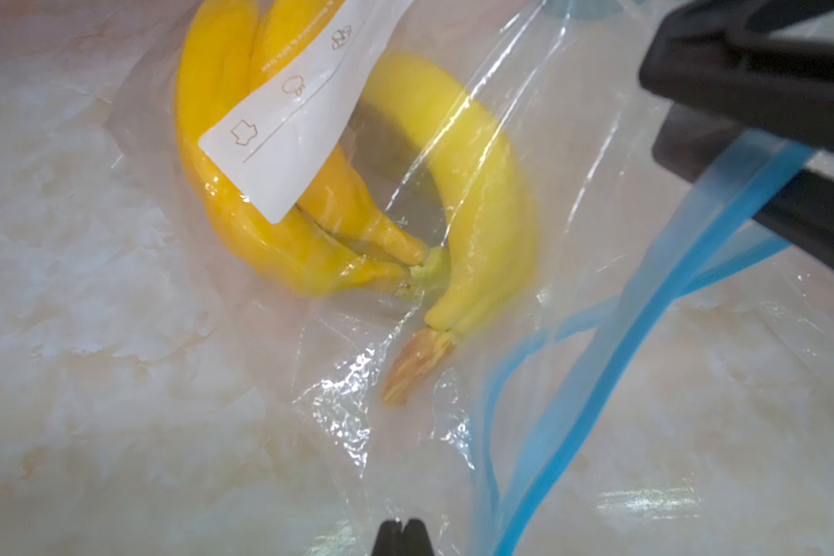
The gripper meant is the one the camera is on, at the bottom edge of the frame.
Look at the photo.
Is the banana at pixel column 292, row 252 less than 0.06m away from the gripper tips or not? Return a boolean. False
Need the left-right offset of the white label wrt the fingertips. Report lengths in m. 0.047m left.
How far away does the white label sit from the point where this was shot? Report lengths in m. 0.154m.
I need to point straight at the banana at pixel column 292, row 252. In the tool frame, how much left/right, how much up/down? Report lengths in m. 0.045m left, 0.023m up.
